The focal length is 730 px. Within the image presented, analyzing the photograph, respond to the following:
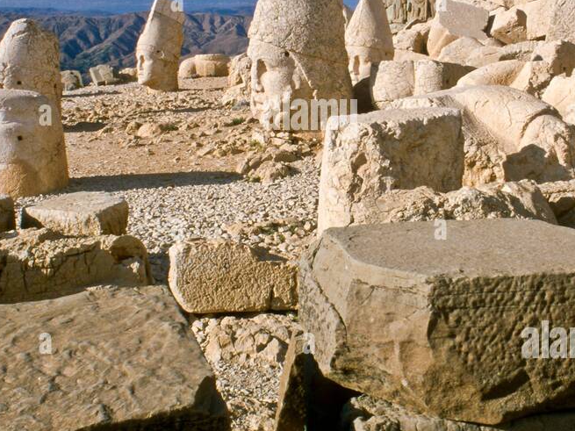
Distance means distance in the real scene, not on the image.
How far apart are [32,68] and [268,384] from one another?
7.97 m

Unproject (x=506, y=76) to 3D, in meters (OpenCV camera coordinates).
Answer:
(2.33, -1.47, 7.58)

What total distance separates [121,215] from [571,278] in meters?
3.47

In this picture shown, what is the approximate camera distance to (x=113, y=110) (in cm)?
1284

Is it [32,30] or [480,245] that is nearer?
[480,245]

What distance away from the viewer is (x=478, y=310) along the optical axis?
6.32ft

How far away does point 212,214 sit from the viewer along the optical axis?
20.0 feet

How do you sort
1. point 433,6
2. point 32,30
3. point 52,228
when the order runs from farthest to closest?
point 433,6 > point 32,30 > point 52,228

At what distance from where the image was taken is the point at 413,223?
251 centimetres

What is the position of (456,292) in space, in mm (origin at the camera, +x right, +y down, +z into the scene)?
(439, 199, 1908)

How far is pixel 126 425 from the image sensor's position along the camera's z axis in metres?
1.77

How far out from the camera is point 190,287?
4.05 m

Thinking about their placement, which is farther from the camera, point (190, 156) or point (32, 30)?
point (32, 30)

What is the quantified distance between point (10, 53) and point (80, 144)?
5.23 ft

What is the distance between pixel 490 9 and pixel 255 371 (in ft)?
33.1

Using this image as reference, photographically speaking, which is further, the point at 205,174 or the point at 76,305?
the point at 205,174

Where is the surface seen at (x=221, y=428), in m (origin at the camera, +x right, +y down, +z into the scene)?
(-0.16, 0.53, 1.87)

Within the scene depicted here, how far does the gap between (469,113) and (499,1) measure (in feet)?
23.4

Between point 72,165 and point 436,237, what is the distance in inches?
281

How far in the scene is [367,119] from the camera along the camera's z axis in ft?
13.5

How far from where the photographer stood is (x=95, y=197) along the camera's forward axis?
5061mm

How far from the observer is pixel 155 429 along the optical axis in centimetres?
179

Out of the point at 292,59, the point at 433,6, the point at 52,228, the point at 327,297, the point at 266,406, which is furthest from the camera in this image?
the point at 433,6
